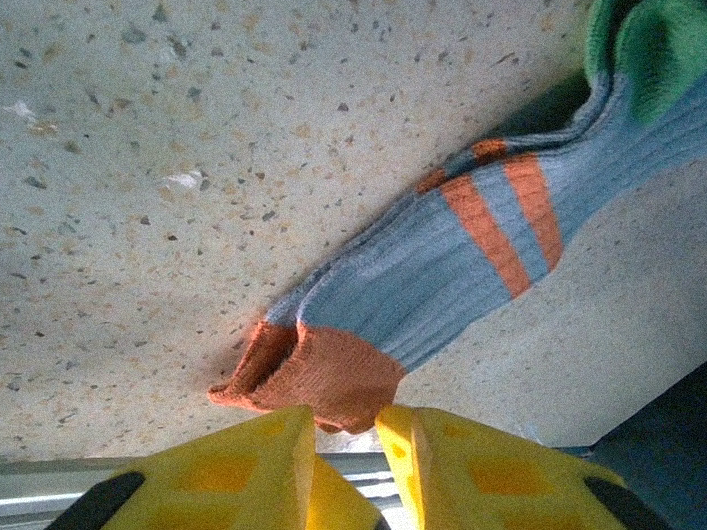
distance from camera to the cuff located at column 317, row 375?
Maybe 16.2 cm.
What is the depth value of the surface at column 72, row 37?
7.8 cm or so.
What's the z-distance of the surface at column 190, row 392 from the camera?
The depth is 15.9 cm.
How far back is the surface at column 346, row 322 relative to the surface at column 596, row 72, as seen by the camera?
My estimate is 3.0 cm.
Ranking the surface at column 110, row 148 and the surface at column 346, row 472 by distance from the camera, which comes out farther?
Looks like the surface at column 346, row 472.
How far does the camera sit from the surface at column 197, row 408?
The camera is 16.7 cm from the surface at column 197, row 408.
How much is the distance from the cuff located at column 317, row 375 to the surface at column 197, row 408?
It's about 4.8 cm.
